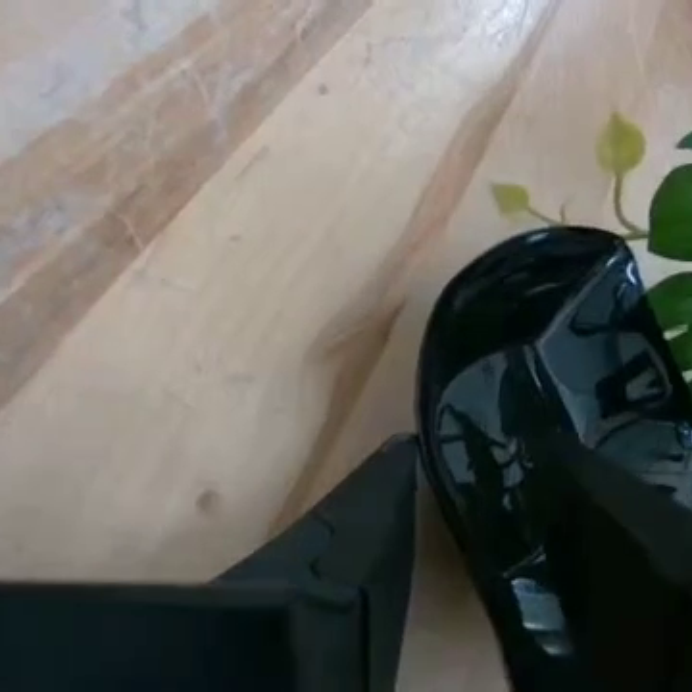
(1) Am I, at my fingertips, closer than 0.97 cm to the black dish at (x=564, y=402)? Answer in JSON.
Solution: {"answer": false}
